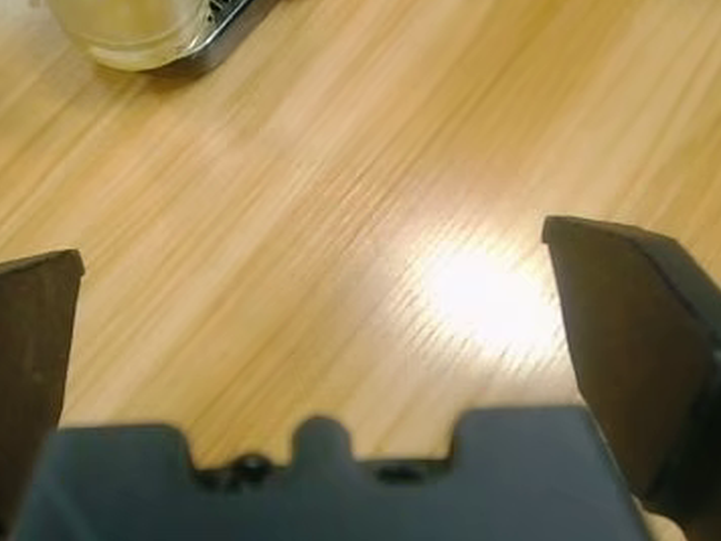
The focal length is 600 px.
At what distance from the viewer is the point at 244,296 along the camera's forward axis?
0.261 metres

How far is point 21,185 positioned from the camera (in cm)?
25.7

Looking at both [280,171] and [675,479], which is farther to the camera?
[280,171]

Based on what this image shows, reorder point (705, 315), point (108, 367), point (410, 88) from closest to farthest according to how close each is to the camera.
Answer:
point (705, 315) → point (108, 367) → point (410, 88)

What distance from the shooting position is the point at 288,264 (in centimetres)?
26.8

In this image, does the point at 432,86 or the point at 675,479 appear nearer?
the point at 675,479

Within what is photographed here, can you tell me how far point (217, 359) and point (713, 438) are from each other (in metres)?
0.203

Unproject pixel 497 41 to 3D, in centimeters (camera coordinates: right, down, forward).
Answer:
(6.7, -11.4, 31.3)

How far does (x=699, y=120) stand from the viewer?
32.1 cm

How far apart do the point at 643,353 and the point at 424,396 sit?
0.177 meters

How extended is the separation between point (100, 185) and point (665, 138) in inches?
10.74

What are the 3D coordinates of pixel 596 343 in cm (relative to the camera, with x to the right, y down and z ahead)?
(4.0, 1.3, 10.7)

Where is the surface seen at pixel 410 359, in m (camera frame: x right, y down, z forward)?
(0.022, 0.040, 0.267)

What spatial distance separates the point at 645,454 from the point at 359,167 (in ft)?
0.696

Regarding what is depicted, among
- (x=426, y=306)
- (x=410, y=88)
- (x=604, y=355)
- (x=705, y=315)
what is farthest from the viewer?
(x=410, y=88)

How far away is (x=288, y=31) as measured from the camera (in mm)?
296

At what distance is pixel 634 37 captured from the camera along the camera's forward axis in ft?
1.071

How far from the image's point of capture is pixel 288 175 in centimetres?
27.8

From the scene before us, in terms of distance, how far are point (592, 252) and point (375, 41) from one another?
22.4 cm

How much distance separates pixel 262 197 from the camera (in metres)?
0.274

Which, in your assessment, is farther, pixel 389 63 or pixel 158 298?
pixel 389 63

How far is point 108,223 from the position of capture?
10.20 inches

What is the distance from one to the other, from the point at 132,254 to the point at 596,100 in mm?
237
